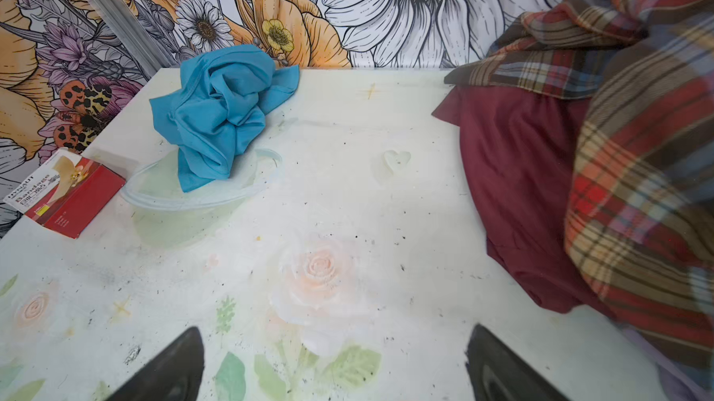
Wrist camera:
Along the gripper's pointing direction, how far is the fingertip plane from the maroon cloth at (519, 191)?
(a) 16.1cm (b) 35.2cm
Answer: (a)
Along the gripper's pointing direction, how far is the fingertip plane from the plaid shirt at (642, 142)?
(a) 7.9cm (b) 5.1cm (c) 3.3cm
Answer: (a)
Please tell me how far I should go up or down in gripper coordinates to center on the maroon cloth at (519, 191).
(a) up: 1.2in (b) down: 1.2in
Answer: (b)
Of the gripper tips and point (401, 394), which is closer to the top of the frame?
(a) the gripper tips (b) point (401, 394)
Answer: (a)
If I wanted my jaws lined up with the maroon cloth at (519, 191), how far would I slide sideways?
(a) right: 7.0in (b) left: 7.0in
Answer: (a)
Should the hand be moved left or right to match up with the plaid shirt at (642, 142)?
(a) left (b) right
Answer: (b)
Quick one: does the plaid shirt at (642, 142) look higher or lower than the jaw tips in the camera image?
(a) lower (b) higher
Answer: (b)
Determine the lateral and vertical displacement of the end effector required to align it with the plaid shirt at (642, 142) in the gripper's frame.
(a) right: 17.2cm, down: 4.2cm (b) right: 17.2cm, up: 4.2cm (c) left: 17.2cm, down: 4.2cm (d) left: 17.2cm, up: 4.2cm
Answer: (b)
